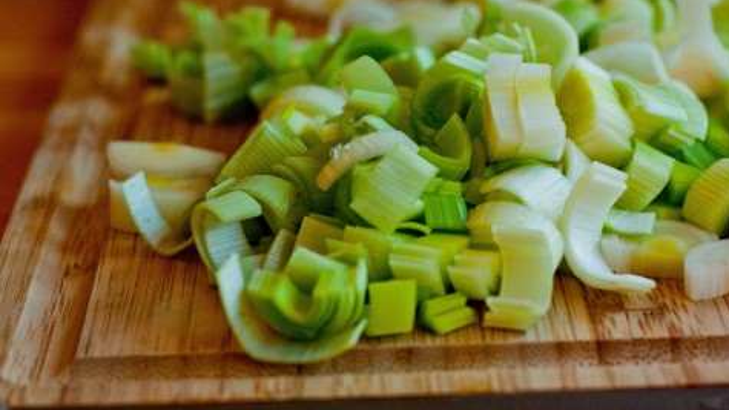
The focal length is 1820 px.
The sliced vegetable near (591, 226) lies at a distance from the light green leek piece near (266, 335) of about 10 cm.
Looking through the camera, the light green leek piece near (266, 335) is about 49 cm away.
